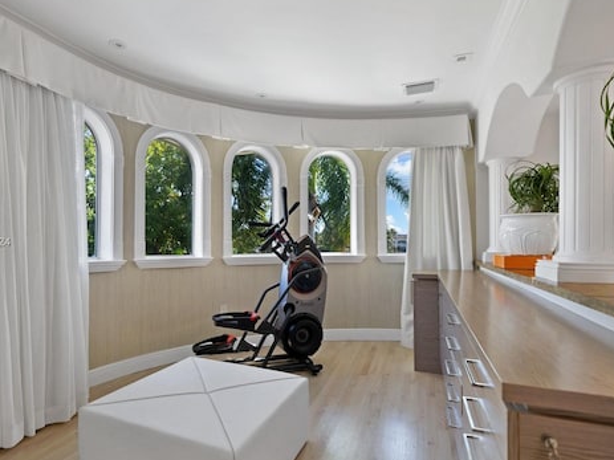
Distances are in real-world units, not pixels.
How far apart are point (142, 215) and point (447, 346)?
2.62 m

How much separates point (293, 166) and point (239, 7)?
226cm

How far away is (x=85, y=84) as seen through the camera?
2630 mm

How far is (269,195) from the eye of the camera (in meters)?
4.49

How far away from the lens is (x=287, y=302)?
334 centimetres

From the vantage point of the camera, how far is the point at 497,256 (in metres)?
2.79

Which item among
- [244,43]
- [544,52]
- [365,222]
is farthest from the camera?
[365,222]

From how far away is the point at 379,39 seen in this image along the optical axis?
2.79 m

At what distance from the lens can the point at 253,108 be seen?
4.03 m

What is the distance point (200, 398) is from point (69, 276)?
1346 millimetres

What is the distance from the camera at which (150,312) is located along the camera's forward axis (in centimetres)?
341

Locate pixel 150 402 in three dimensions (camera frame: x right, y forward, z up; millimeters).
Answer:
(-731, 1744, -804)

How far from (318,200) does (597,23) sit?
129 inches

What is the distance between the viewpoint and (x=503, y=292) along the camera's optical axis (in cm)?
221

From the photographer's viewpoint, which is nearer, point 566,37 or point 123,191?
point 566,37

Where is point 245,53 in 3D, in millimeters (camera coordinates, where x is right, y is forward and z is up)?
(-460, 2920, 1298)

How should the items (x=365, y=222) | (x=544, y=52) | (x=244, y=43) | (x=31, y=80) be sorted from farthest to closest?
(x=365, y=222)
(x=244, y=43)
(x=31, y=80)
(x=544, y=52)

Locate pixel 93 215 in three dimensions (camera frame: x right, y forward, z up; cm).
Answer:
(-180, 315, 12)

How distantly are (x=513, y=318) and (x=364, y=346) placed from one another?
296cm

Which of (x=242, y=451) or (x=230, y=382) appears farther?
(x=230, y=382)

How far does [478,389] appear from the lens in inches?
46.8

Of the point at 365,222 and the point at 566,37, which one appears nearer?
the point at 566,37

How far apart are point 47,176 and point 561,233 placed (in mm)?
2836
